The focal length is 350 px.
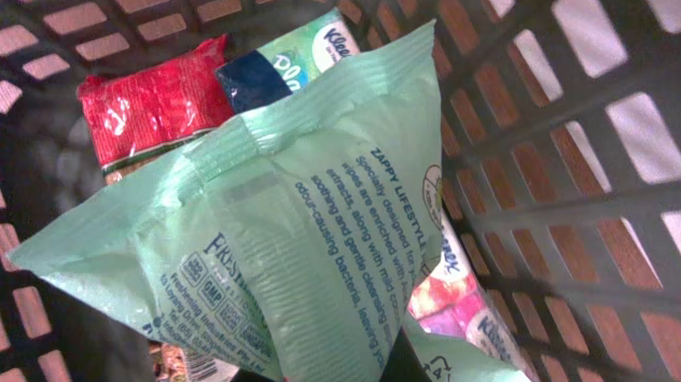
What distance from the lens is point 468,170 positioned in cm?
18.4

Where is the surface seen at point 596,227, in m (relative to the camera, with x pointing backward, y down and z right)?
(-0.127, 0.013, 0.094)

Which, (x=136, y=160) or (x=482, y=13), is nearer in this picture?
(x=482, y=13)

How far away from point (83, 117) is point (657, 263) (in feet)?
0.955

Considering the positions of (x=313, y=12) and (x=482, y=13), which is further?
(x=313, y=12)

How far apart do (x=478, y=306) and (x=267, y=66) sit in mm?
160

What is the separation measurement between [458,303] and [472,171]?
0.220 ft

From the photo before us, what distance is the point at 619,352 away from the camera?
0.140m

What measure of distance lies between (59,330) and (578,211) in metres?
0.263

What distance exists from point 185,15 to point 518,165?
0.199 metres

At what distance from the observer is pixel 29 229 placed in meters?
0.198

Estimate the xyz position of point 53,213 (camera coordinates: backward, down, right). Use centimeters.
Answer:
(-20.9, 1.4, -17.3)

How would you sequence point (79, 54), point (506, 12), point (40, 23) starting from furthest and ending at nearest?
point (79, 54) → point (40, 23) → point (506, 12)

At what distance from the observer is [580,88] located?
0.112 metres

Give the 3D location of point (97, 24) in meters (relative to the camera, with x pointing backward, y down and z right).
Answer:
(-0.185, -0.090, -0.131)

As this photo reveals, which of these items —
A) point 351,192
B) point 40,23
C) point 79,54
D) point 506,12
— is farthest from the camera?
point 79,54

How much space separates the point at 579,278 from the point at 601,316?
17mm

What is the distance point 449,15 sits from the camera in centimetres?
15.2

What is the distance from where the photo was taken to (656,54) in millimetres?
90

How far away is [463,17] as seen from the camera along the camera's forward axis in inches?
5.71

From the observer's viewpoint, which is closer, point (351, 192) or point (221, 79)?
point (351, 192)

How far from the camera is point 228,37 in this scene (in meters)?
0.223

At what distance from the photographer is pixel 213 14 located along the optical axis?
0.692ft
